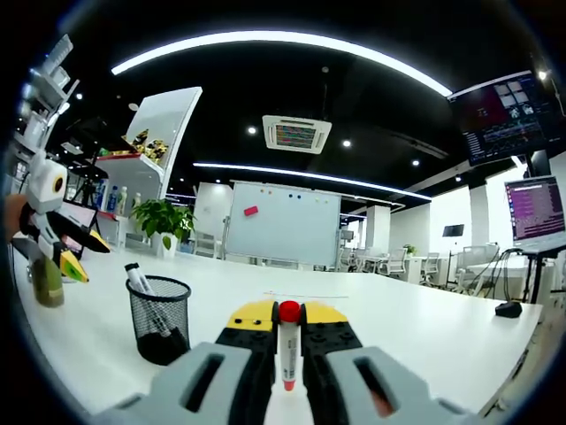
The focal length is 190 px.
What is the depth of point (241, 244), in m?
1.401
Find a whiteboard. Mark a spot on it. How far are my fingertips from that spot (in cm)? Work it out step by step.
Where the fingertips would meet: pixel (307, 288), depth ≈ 12.8 cm
Whiteboard: pixel (294, 227), depth ≈ 145.2 cm
Ahead = object depth − fingertip depth = 145.2 − 12.8 = 132.4 cm
Right of the fingertips ≈ 0.6 cm
Down from the fingertips ≈ 6.4 cm
Distance = √(ahead² + right² + down²) = √(132.4² + 0.6² + 6.4²) = 132.6 cm
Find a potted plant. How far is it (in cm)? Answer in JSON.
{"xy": [165, 223], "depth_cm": 75.9}
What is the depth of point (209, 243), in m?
3.537
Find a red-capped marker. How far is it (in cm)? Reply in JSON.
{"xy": [289, 309], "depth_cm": 9.7}
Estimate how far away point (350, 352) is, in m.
0.050
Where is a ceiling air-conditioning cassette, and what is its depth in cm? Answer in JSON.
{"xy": [287, 133], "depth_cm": 258.3}
